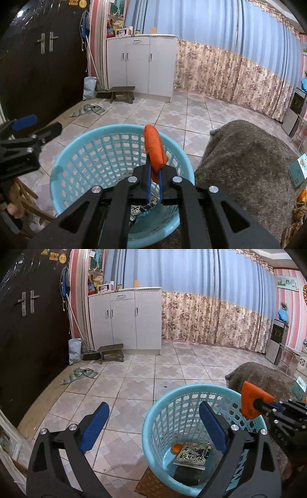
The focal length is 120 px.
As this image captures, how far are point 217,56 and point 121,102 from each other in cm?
172.9

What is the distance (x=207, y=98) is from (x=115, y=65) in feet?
5.289

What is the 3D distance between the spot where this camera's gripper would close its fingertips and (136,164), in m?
0.212

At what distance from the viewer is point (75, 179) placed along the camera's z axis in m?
0.200

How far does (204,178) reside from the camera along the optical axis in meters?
0.180

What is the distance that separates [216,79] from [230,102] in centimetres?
54.5

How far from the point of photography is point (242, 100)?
1794mm

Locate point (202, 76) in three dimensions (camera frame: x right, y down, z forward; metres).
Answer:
(0.861, -0.875, 1.820)

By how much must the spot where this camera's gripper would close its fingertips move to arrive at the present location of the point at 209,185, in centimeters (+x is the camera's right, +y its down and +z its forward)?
(9.0, 6.1, 3.1)

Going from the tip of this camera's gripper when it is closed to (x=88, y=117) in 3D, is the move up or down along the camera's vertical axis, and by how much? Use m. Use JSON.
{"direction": "up", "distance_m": 0.136}

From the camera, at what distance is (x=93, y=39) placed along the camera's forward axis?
1.218 m

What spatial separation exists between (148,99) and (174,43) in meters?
0.858

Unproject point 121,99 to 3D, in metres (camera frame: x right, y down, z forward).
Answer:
(-0.459, -0.388, 1.612)

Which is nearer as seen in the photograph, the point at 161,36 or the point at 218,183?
the point at 218,183

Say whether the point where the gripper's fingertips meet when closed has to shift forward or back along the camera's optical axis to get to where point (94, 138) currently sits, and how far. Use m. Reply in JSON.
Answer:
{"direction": "forward", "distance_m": 0.120}

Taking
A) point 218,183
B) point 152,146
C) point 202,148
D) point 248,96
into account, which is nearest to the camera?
point 152,146

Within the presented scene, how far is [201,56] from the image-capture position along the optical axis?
5.333 ft

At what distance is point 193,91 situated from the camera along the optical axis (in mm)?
2032

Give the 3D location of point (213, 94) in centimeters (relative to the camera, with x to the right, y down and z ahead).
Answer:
(110.5, -58.1, 193.5)

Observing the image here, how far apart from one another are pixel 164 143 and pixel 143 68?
1.439m

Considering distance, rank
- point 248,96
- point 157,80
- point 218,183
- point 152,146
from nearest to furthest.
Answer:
point 152,146 → point 218,183 → point 157,80 → point 248,96

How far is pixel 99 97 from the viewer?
1.651 meters

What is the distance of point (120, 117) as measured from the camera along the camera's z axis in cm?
124.1

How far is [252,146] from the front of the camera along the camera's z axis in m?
0.213

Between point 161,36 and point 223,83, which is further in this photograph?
point 223,83

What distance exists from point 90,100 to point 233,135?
1.786 meters
